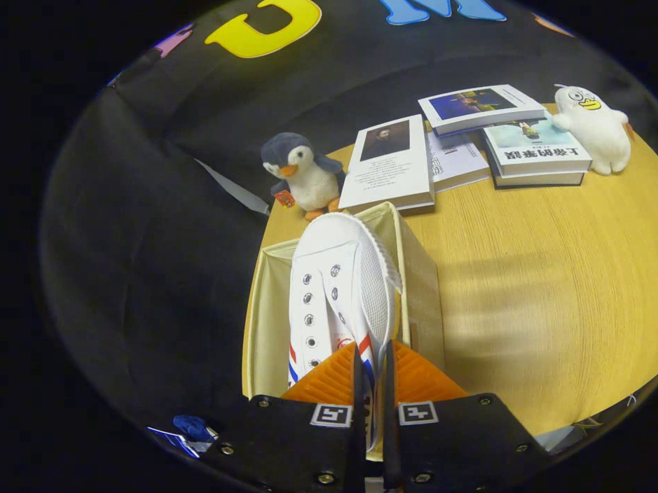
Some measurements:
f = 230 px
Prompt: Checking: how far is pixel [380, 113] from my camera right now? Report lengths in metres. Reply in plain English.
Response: Relative to the camera, pixel [380, 113] sits at a depth of 0.596 m.

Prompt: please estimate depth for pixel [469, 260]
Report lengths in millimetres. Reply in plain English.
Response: The estimated depth of pixel [469, 260] from the camera is 295 mm.

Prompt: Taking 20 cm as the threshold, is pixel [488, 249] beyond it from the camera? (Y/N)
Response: Y.

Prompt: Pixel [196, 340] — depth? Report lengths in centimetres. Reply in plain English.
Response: The depth of pixel [196, 340] is 74.4 cm.

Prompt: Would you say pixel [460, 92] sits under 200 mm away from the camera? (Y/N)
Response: N.

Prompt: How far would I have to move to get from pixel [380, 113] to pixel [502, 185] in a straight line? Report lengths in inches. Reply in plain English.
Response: The 3D distance between pixel [380, 113] and pixel [502, 185] comes to 19.2 in.

